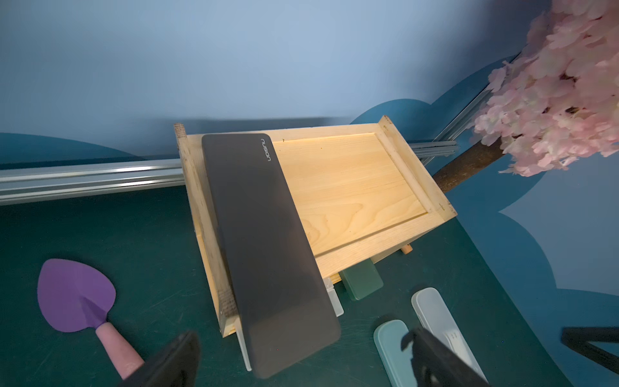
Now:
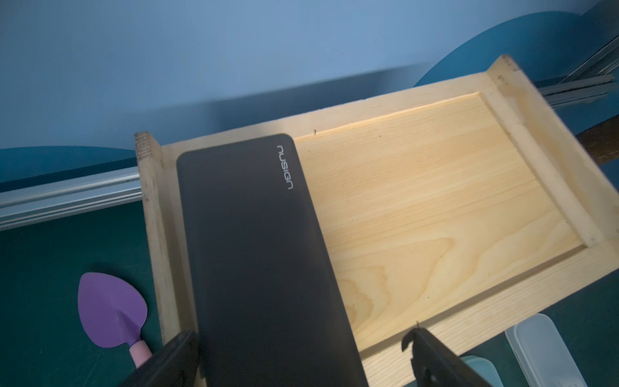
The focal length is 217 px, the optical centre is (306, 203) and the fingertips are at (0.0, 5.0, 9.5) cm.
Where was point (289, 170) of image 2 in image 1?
[268, 151]
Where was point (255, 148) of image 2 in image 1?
[248, 138]
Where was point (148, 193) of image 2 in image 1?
[187, 156]
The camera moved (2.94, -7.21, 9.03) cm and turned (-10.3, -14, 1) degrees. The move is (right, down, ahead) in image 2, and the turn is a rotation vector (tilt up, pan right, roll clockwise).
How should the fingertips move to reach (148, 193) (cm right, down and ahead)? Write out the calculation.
Same point in image 1: (187, 156)
Lens distortion: small
With the camera's turn undone = (187, 156) rotated by (10.3, 14, -1) degrees = (244, 121)
Shift in x = 244 - 148 = 96 px
Pixels from centre = 244 - 306 = -62 px
Depth = (focal length * move right - pixels from centre * move ahead) / shift = (217 * 2.94 - (-62) * 9.03) / 96 = (637.98 - (-559.86)) / 96 = 1197.84 / 96 = 12.5 cm
Right of the camera = (x - centre x) * depth / focal length = (148 - 306) * 12.5 / 217 = -9.1 cm
Down from the camera = (y - centre y) * depth / focal length = (193 - 203) * 12.5 / 217 = -0.6 cm
From the fingertips = (right, down, depth) - fingertips = (-9.1, -0.6, 12.5) - (0.0, 5.0, 9.5) = (-9.1, -5.6, 3.0) cm
If I closed now, would that point be between the fingertips? no
